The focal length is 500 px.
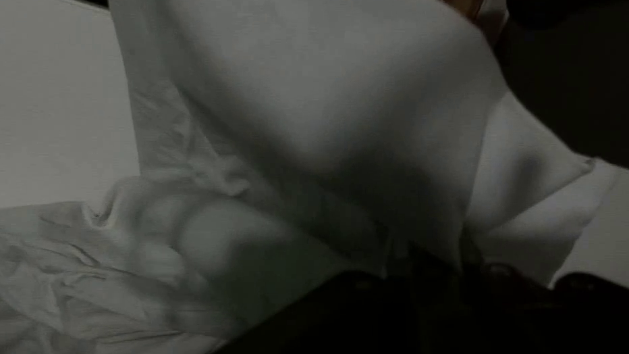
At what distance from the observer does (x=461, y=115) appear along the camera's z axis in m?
0.152

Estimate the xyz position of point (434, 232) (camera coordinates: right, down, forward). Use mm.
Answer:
(37, 17, 150)

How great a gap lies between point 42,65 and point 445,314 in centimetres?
32.7

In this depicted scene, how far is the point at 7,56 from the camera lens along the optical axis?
12.91 inches

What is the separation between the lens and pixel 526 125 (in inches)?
6.16

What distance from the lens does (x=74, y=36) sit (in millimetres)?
335

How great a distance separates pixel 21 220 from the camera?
370 millimetres

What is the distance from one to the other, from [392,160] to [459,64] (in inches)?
1.41

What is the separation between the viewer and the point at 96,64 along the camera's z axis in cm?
34.6

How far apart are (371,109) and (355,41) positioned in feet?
0.071

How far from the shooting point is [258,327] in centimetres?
10.4

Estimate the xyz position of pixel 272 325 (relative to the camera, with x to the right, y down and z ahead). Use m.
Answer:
(-0.009, 0.031, 0.104)

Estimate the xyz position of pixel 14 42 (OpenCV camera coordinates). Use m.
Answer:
(-0.187, -0.083, 0.327)

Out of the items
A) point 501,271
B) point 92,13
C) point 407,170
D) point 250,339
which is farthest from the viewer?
point 92,13

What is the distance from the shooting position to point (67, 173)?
0.367 meters

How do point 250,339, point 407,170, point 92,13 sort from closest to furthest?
point 250,339
point 407,170
point 92,13

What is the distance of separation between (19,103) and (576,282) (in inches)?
13.74

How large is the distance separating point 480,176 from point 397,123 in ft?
0.106

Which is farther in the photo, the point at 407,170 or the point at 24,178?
the point at 24,178

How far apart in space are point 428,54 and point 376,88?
1.9cm

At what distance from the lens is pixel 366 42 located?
156 mm

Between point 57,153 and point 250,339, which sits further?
point 57,153

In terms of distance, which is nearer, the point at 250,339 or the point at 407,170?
the point at 250,339
